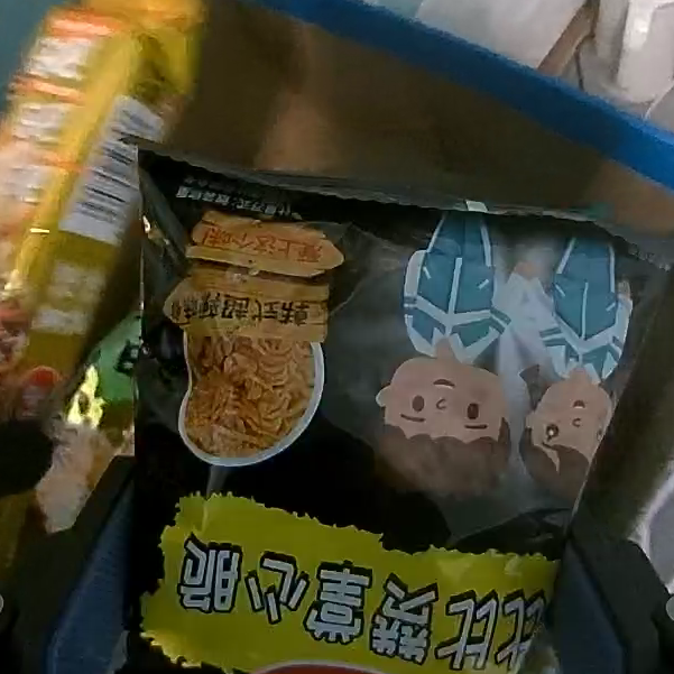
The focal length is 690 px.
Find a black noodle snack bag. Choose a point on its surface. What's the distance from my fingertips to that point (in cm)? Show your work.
Where the fingertips would meet: pixel (340, 491), depth ≈ 12.9 cm
Black noodle snack bag: pixel (378, 390), depth ≈ 9.0 cm
Forward = object depth - fingertip depth = 9.0 - 12.9 = -3.9 cm
Right of the fingertips ≈ 0.5 cm
Down from the fingertips ≈ -2.5 cm
Distance = √(forward² + right² + down²) = √((-3.9)² + 0.5² + (-2.5)²) = 4.7 cm
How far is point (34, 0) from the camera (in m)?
0.333
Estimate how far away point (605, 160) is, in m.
0.202
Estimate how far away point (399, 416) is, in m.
0.090
